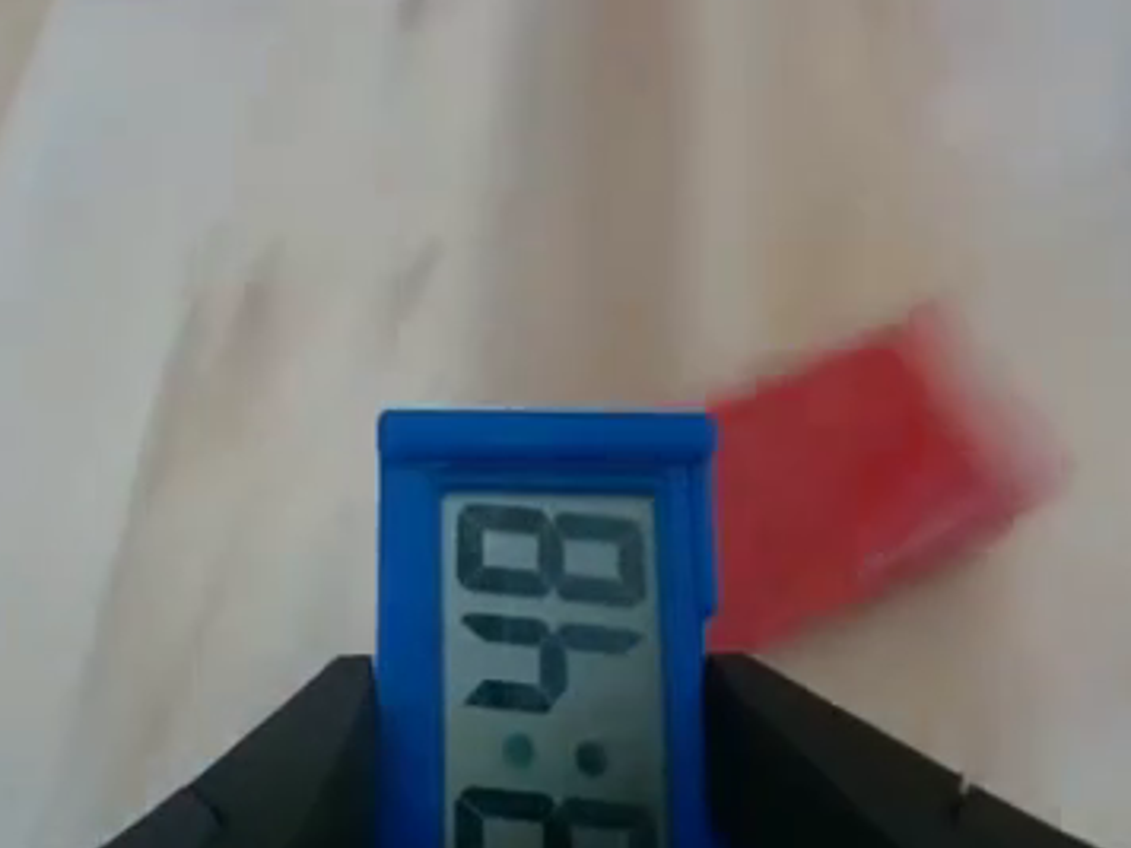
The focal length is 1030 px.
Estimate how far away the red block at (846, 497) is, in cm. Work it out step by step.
Actual size ≈ 3.3 cm
Edge pixels: (785, 371), (890, 586)
Size in pixels = √((890 - 785)² + (586 - 371)²) = 239 px
Distance = focal length × actual size / size in pixels = 1030 × 3.3 / 239 = 14.2 cm
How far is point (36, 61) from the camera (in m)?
0.192
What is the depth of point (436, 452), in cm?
10.4
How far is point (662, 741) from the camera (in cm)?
9.8
